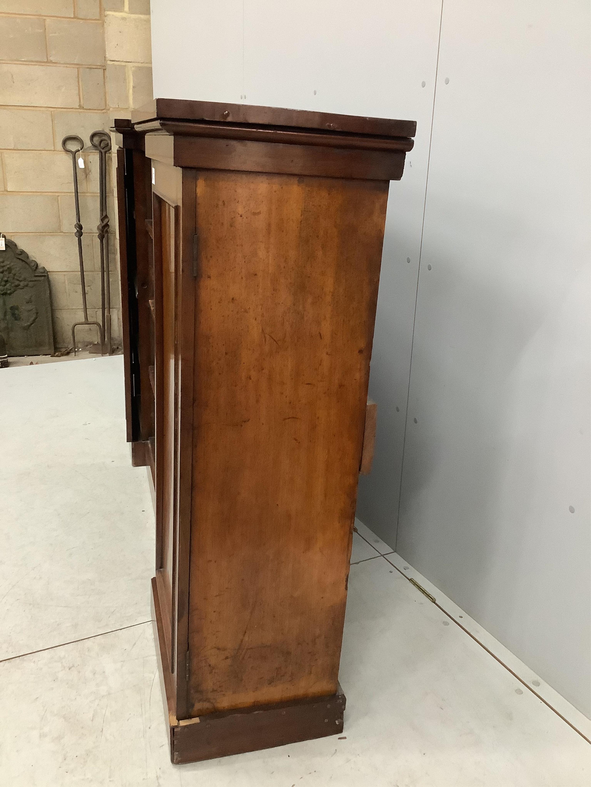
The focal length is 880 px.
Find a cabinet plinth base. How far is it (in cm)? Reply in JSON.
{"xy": [242, 719], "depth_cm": 154.5}
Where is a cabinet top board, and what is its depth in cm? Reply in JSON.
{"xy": [269, 117], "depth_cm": 123.4}
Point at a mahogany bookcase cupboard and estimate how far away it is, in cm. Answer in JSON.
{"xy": [252, 400], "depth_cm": 138.0}
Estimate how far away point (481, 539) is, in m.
1.860
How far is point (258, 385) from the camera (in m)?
1.375
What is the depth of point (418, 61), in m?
1.866
